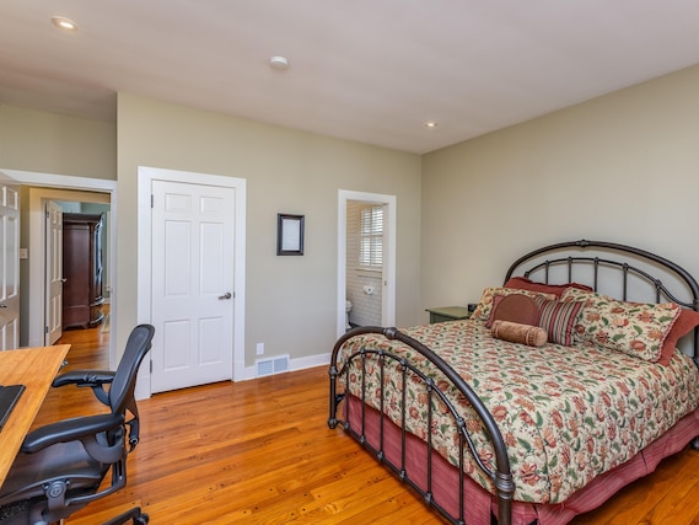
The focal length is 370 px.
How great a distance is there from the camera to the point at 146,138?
3.22m

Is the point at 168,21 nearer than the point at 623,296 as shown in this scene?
Yes

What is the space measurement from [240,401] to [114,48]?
2.86 m

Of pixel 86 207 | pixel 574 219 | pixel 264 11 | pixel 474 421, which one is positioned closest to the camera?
pixel 474 421

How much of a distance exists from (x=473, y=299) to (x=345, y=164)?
85.9 inches

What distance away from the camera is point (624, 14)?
2.06 m

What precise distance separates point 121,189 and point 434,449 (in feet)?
10.3

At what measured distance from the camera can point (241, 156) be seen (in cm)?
369

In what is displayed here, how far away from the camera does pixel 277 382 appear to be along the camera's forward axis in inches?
146

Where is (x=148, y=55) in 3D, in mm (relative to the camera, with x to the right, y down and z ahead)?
(-1399, -1431, 2509)

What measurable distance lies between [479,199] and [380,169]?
126cm

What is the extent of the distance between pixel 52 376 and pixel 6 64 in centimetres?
251

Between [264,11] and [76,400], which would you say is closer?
[264,11]

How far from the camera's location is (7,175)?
3.22 meters

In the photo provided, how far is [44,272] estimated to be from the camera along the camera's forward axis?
441 centimetres

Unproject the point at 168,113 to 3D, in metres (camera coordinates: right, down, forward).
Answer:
(-1.65, -1.36, 3.31)

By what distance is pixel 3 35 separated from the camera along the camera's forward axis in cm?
227

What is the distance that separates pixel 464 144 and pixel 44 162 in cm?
442

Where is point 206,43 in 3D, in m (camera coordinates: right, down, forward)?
(-0.93, -1.42, 2.35)

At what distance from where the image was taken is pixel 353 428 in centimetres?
265

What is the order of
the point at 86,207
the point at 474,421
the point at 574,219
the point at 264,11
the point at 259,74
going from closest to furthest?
1. the point at 474,421
2. the point at 264,11
3. the point at 259,74
4. the point at 574,219
5. the point at 86,207

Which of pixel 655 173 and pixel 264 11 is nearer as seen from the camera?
pixel 264 11

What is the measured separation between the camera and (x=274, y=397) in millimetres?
3337
